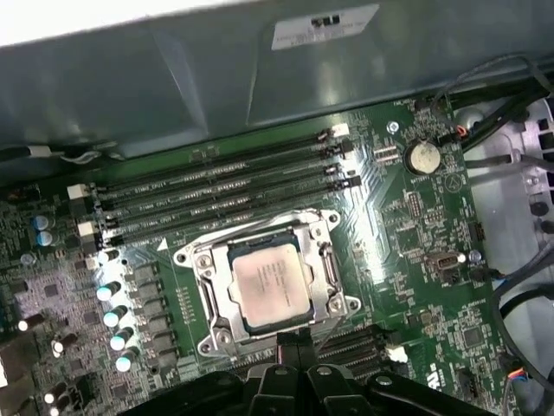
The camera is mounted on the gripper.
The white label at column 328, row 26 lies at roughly 0.099 metres from the camera.
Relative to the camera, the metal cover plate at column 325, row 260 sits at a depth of 0.207 metres.
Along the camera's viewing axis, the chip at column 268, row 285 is 0.200 metres out.
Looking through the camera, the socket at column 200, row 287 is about 0.199 metres away.
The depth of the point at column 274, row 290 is 0.201 metres.
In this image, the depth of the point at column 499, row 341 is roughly 0.228 metres.
